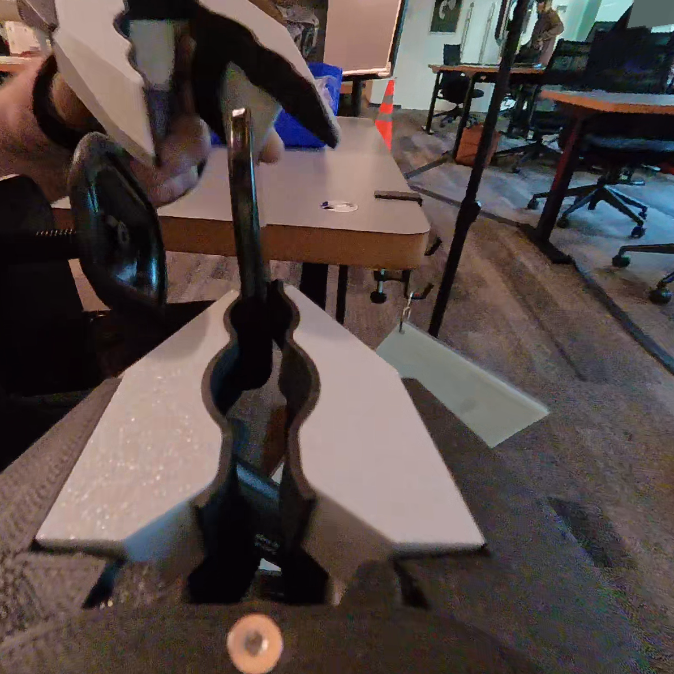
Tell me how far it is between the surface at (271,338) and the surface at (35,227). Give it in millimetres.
81 mm
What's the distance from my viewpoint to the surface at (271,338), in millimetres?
127 mm
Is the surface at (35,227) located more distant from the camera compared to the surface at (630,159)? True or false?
false
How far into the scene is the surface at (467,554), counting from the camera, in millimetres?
67 mm
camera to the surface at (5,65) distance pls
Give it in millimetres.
1804 mm
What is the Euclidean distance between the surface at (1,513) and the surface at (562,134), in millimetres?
3629 mm
